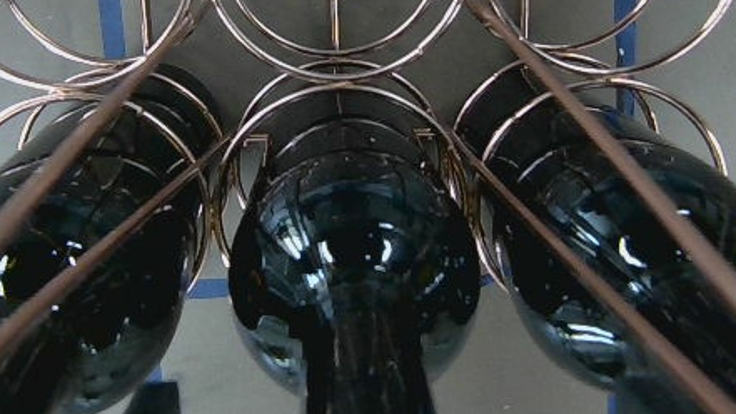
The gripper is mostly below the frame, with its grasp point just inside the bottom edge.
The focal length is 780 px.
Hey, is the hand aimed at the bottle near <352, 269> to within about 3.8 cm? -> Yep.
